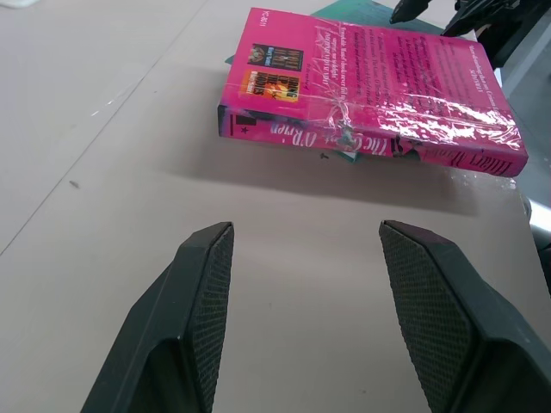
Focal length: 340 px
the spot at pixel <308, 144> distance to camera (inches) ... 9.6
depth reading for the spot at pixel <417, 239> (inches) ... 3.1
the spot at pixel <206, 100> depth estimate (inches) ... 12.5
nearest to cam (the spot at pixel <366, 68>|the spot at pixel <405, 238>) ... spot at pixel <405, 238>
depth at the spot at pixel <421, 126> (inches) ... 9.5
